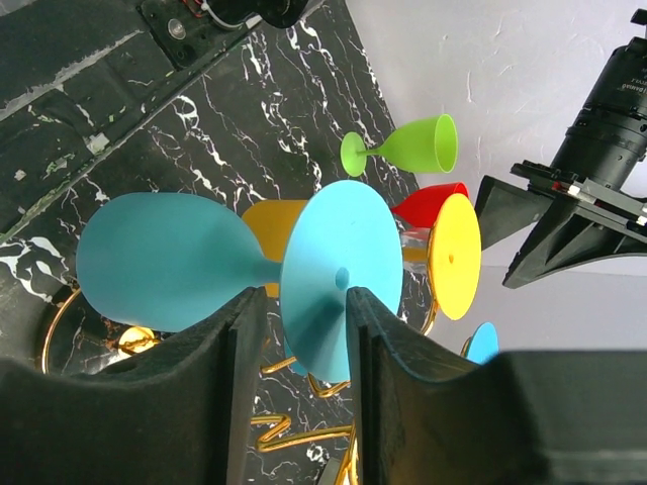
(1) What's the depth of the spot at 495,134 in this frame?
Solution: 738 mm.
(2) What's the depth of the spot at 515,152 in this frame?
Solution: 743 mm.
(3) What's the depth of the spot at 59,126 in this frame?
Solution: 339 mm.
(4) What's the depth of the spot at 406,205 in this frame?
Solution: 655 mm.
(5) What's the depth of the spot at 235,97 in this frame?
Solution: 479 mm.
